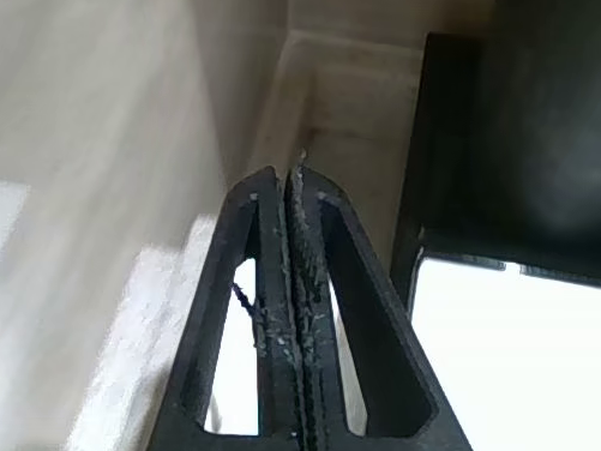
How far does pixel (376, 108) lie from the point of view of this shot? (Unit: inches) 14.0 in
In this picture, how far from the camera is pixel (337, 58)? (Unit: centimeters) 34.5 cm
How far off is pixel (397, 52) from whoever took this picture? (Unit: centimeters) 34.3 cm
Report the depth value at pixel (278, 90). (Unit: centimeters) 33.6 cm
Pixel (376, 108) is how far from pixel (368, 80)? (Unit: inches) 0.6 in
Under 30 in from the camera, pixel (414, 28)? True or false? true
